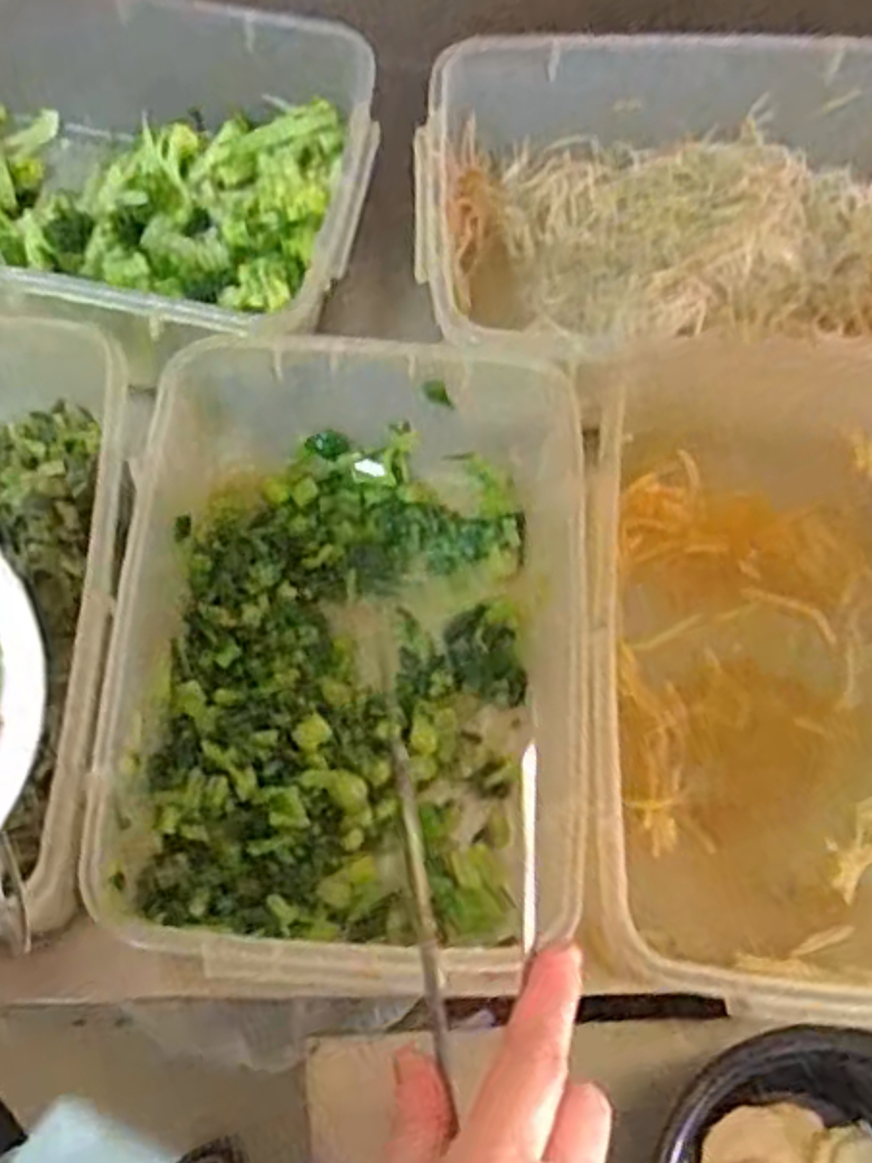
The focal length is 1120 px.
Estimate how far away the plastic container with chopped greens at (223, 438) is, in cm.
55.4
